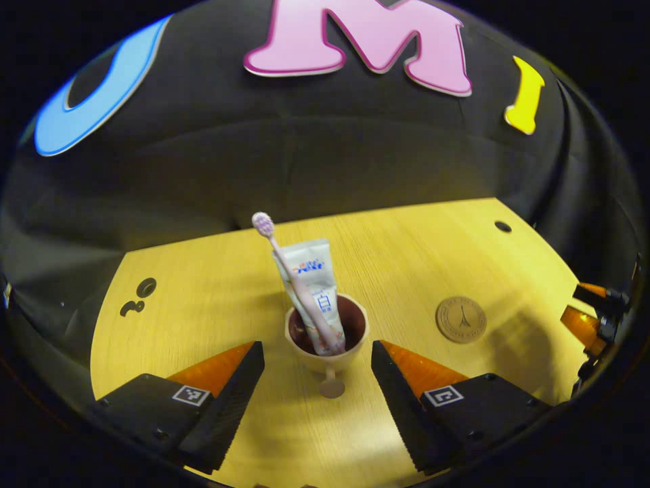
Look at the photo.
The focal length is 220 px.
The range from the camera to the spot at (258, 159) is 28.9 centimeters.
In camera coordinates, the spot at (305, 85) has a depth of 20.4 centimeters.
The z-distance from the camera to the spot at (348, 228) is 44.2 centimeters.
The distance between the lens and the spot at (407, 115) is 26.6 centimeters.
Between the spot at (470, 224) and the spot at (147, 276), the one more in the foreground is the spot at (147, 276).
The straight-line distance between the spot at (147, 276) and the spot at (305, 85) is 47.7 centimeters.
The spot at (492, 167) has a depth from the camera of 38.7 centimeters.
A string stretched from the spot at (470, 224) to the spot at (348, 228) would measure 31.7 centimeters.
